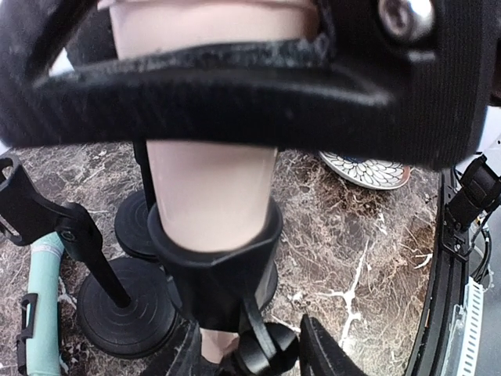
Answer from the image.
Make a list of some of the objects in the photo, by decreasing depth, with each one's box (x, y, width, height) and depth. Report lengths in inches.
black cup holder stand: [114, 142, 44, 120], 11.6 in
black cup holder stand: [0, 155, 176, 204], 8.9 in
teal cylindrical tube: [26, 233, 38, 143], 6.0 in

